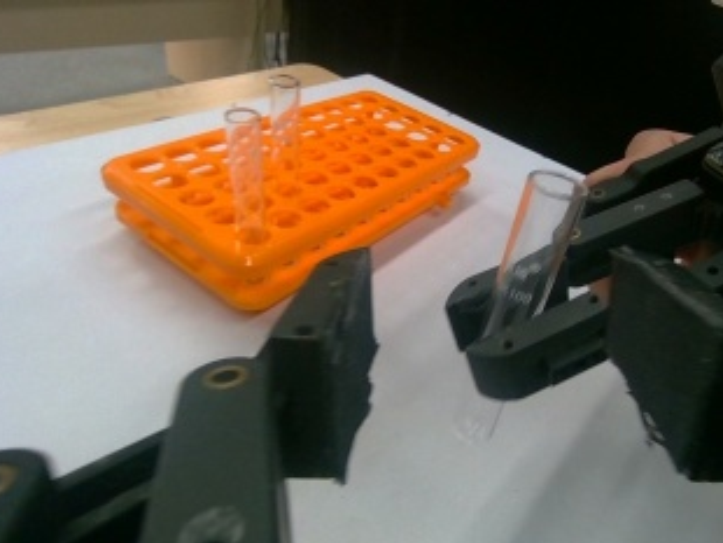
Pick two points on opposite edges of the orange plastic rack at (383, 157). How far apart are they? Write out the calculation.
Actual size: about 23.6 cm
Edges: (148, 244), (474, 154)
Size in pixels = sqrt((474 - 148)^2 + (244 - 154)^2) = 338 px
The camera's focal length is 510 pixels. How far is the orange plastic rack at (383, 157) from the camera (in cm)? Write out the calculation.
Depth = focal length * actual size / size in pixels = 510 * 23.6 / 338 = 35.6 cm
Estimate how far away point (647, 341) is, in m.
0.091
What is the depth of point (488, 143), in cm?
53.5
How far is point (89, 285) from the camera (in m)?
0.277
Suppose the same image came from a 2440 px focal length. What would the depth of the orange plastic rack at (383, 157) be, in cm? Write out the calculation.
Depth = focal length * actual size / size in pixels = 2440 * 23.6 / 338 = 170.4 cm
